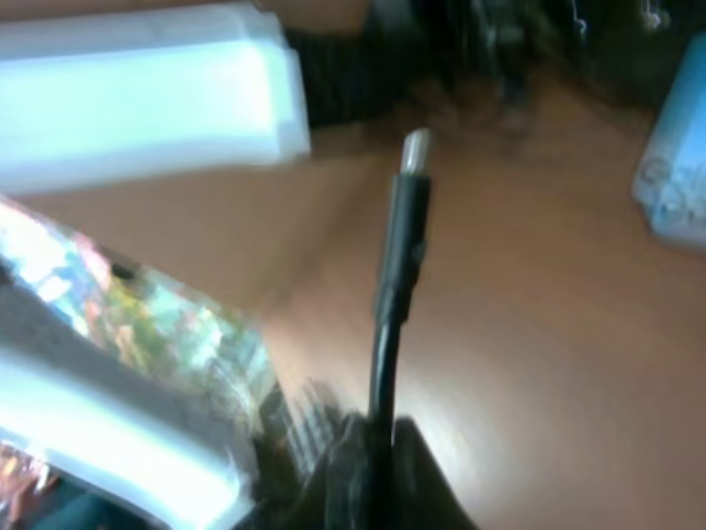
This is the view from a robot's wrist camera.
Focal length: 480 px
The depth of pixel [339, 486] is 65 millimetres.
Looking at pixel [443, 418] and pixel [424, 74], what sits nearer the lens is pixel [424, 74].
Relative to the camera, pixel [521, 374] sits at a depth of 397 millimetres.
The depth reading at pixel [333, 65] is 225 millimetres.
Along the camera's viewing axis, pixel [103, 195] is 787 millimetres out.
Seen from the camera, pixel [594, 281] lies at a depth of 386 millimetres.
